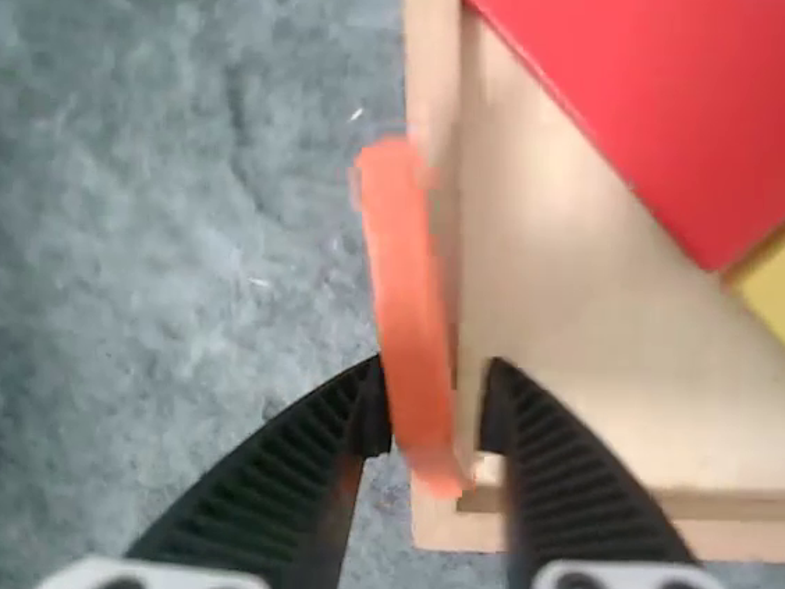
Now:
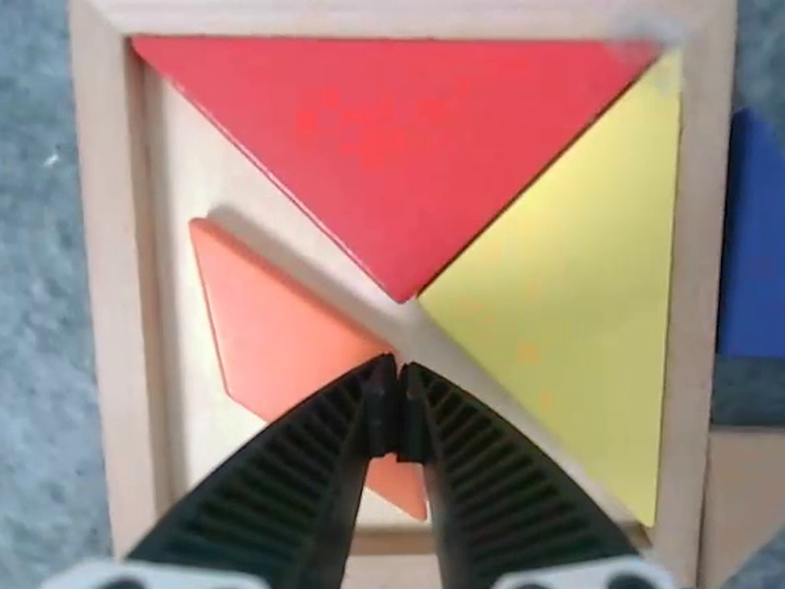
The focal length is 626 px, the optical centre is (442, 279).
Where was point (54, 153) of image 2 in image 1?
[360, 107]
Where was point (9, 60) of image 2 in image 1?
[317, 9]
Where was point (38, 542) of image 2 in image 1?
hidden
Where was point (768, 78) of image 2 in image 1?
out of view
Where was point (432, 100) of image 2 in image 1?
[777, 46]
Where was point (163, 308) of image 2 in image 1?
[462, 264]
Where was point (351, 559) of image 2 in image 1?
hidden
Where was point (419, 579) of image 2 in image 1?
[708, 537]
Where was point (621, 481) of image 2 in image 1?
out of view
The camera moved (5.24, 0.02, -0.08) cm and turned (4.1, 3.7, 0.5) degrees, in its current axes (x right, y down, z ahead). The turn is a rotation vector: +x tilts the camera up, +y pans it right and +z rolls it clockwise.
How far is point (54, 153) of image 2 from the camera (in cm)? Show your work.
Same point in image 1: (360, 107)
Lens distortion: small
With the camera's turn undone = (360, 107) rotated by (-4.1, -3.7, -0.5) degrees = (319, 154)
Parallax in x = 319 − 54 = 265 px
Pixels from centre = 319 − 442 = -123 px
Depth = (focal length × move right − pixels from centre × move ahead) / parallax = (626 × 5.24 − (-123) × (-0.08)) / 265 = (3280.24 − 9.84) / 265 = 3270.4 / 265 = 12.3 cm
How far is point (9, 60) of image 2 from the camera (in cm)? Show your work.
Same point in image 1: (317, 9)
Lens distortion: small
With the camera's turn undone = (317, 9) rotated by (-4.1, -3.7, -0.5) degrees = (276, 58)
Parallax in x = 276 − 9 = 267 px
Pixels from centre = 276 − 442 = -166 px
Depth = (focal length × move right − pixels from centre × move ahead) / parallax = (626 × 5.24 − (-166) × (-0.08)) / 267 = (3280.24 − 13.28) / 267 = 3266.96 / 267 = 12.2 cm
